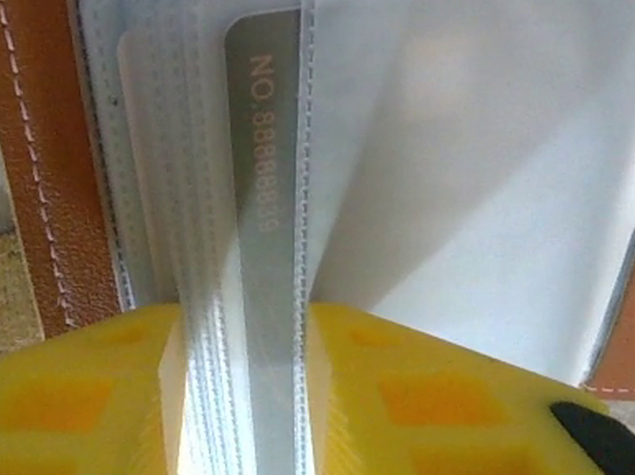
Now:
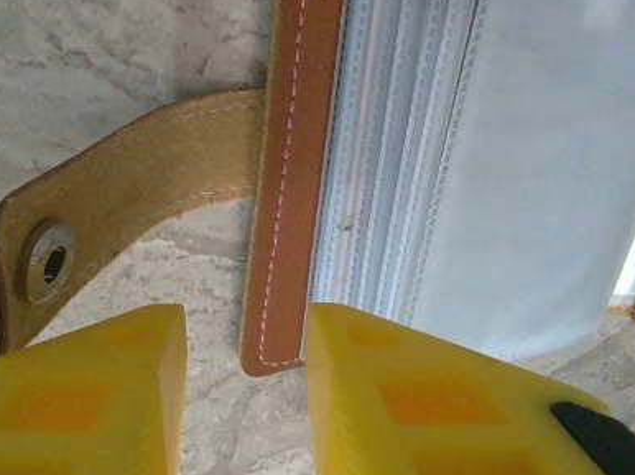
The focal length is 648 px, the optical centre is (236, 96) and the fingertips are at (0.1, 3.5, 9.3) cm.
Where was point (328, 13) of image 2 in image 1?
[69, 142]
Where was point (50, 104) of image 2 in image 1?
out of view
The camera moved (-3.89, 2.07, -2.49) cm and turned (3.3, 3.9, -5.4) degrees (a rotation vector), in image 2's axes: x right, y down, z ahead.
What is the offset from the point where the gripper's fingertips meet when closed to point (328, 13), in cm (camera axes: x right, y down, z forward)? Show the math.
Match in image 1: (69, 142)
Lens distortion: small
Corrected for the turn = (69, 142) rotated by (-3.3, -3.9, 5.4) degrees = (15, 163)
Parallax in x = 15 − 328 = -313 px
Pixels from centre = 15 − 236 = -221 px
Depth = (focal length × move right − pixels from centre × move ahead) / parallax = (648 × (-3.89) − (-221) × (-2.49)) / (-313) = (-2520.72 − 550.29) / (-313) = -3071.01 / (-313) = 9.8 cm
Right of the camera = (x − centre x) × depth / focal length = (328 − 236) × 9.8 / 648 = 1.4 cm
Down from the camera = (y − centre y) × depth / focal length = (13 − 96) × 9.8 / 648 = -1.3 cm
From the fingertips = (right, down, depth) − fingertips = (1.4, -1.3, 9.8) − (0.1, 3.5, 9.3) = (1.3, -4.8, 0.5) cm
Would closing now pinch that exact spot? no
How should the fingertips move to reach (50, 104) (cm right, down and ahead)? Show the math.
Match in image 1: out of view, so can't triangulate
Depth ≈ 10.0 cm
Right of the camera = (x − centre x) × depth / focal length = (50 − 236) × 10.0 / 648 = -2.9 cm
Down from the camera = (y − centre y) × depth / focal length = (104 − 96) × 10.0 / 648 = 0.1 cm
From the fingertips = (right, down, depth) − fingertips = (-2.9, 0.1, 10.0) − (0.1, 3.5, 9.3) = (-3.0, -3.4, 0.7) cm
Would closing now pinch that exact spot? no
